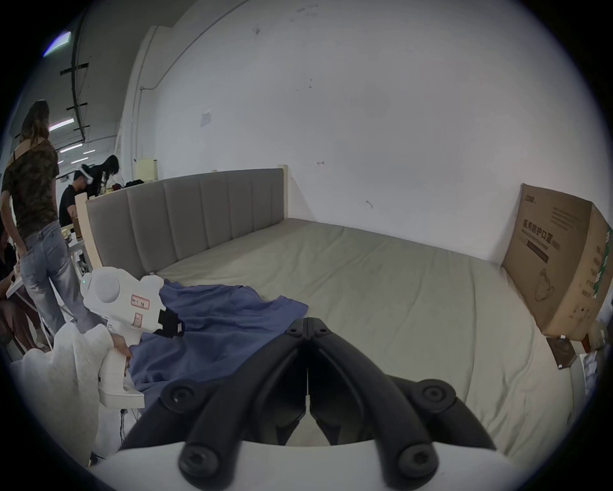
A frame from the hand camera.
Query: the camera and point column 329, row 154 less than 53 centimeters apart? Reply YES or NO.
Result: NO
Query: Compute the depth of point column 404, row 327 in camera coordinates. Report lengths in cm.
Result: 38.2 centimeters or so.
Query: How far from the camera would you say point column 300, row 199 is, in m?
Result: 1.233 meters from the camera.
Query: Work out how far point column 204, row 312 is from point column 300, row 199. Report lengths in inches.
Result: Approximately 38.8 inches.
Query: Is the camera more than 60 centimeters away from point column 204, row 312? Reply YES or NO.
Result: NO
